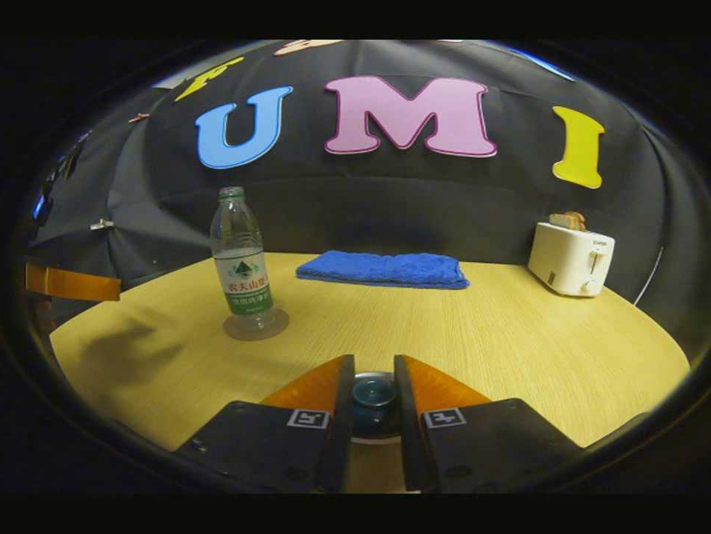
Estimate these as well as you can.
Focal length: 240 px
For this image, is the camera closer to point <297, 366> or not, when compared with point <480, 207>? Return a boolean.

True

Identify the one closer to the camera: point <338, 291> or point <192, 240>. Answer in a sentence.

I'd say point <338, 291>.

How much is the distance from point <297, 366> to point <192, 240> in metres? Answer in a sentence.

The distance is about 0.831 meters.

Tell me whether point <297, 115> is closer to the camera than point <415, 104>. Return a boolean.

False

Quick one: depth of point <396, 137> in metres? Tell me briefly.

0.505 meters or so.

